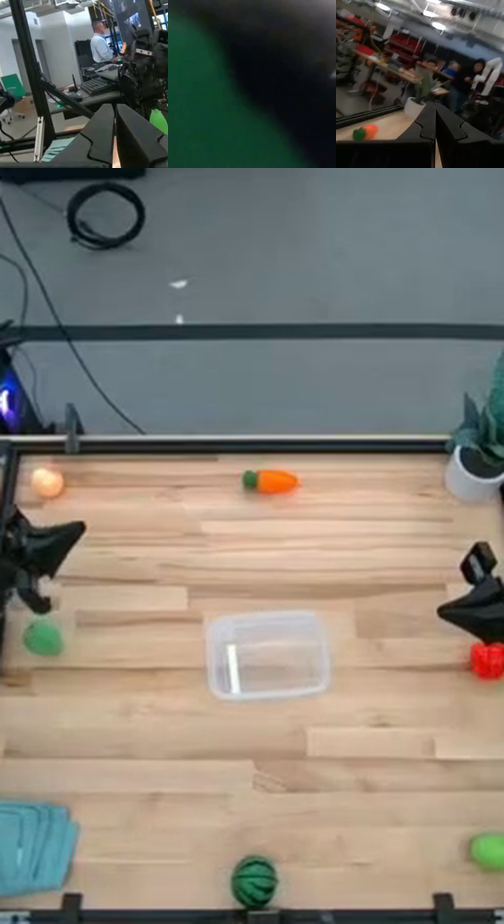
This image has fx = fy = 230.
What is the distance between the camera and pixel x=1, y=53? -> 5.24 m
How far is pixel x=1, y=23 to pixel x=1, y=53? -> 0.73 m
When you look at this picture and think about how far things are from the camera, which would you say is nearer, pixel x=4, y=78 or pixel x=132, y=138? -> pixel x=132, y=138
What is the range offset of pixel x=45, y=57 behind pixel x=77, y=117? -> 4.42 m
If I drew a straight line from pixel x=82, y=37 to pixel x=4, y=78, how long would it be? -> 1.97 m
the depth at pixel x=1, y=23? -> 5.37 m
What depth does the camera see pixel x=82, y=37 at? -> 5.46 m
